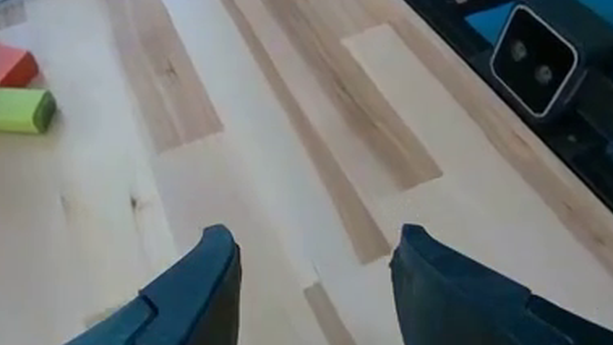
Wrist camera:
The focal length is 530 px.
Input: The surface at (312, 97) is how far from the surface at (39, 259)?
Output: 16.0cm
Input: Please report the distance between the lens and the surface at (312, 97).
Output: 29.0cm
Input: Need depth of the surface at (273, 26) from the camera.
Output: 32.7cm
Input: Tell me the distance between the surface at (544, 76) and the surface at (325, 302).
Output: 14.5cm
Input: Estimate, in the real 3D scene, the distance from the surface at (462, 284) to the surface at (273, 26).
Output: 27.3cm
Input: Tell me the distance between the camera and the surface at (109, 132).
Output: 27.8cm
Input: distance from camera to the surface at (325, 302)?
Output: 22.1cm
